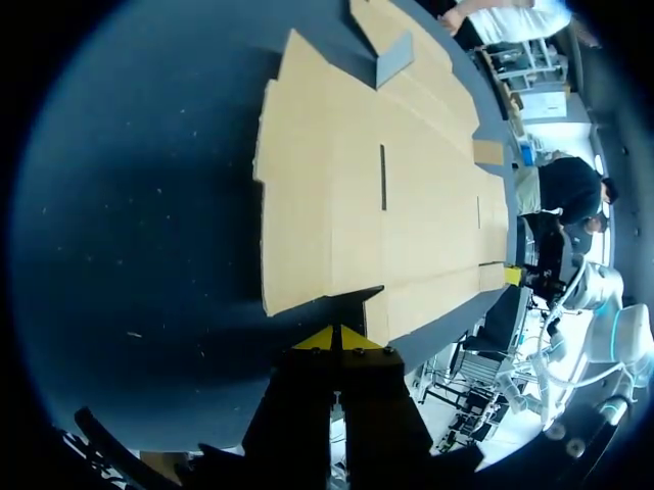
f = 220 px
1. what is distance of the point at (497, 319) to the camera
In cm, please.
88.1
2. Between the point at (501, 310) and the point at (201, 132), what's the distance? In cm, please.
127.5
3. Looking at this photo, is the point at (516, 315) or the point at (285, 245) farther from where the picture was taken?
point at (516, 315)
